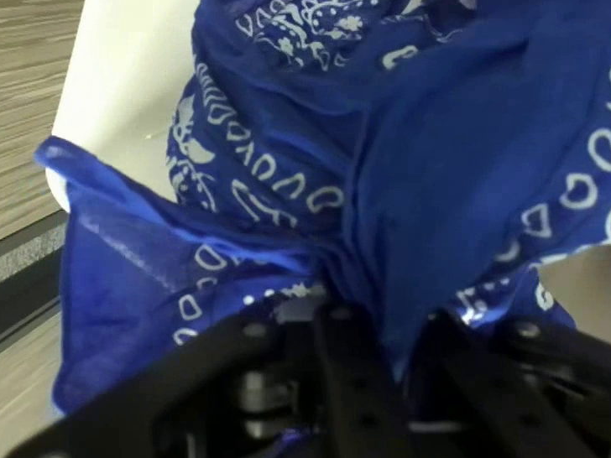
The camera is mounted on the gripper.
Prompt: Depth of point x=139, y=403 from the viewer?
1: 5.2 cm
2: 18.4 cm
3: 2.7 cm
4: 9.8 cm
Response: 4

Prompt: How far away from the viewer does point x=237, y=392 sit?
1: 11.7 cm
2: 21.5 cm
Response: 1

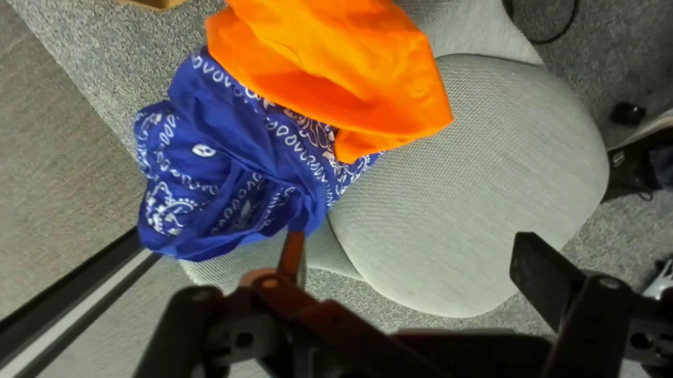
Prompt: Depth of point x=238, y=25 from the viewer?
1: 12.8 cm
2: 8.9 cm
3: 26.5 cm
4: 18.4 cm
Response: 3

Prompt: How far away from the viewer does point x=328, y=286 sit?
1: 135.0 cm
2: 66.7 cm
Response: 1

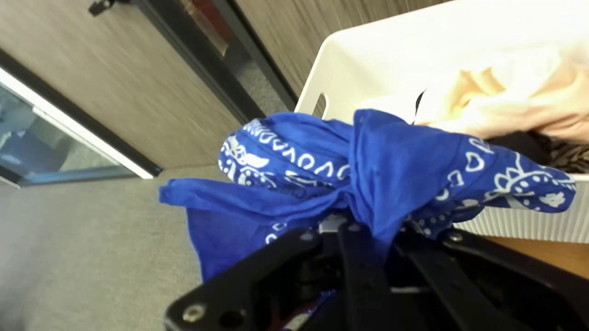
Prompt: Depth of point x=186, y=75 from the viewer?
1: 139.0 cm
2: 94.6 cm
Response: 1

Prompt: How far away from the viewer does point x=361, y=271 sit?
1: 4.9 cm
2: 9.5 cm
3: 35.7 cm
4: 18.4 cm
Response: 2

